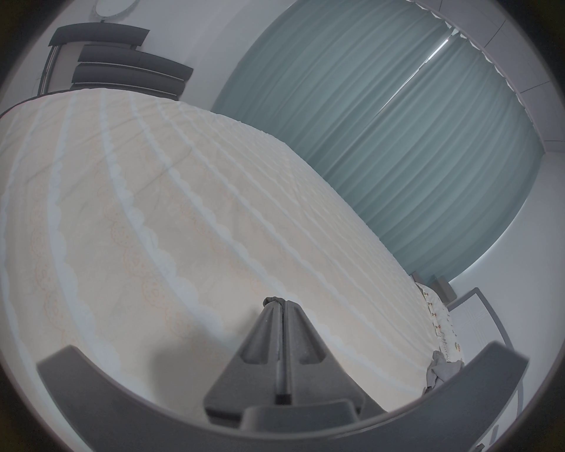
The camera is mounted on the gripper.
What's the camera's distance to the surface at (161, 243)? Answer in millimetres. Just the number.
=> 114
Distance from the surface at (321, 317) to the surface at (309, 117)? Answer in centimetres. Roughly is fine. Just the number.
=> 149
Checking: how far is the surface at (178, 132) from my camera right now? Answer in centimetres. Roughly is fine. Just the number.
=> 25
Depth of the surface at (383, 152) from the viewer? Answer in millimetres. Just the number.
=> 1017
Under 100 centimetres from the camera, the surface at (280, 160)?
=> yes
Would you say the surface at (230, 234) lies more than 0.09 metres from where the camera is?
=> yes
